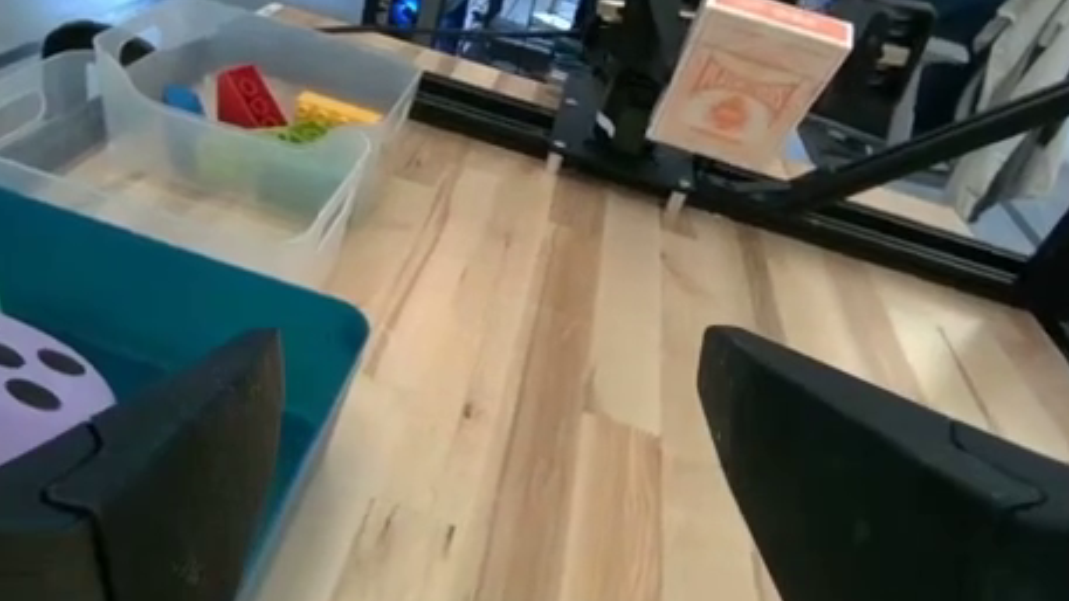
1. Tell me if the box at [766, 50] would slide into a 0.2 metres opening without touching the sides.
yes
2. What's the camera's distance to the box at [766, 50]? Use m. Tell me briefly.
The box at [766, 50] sits 0.349 metres from the camera.
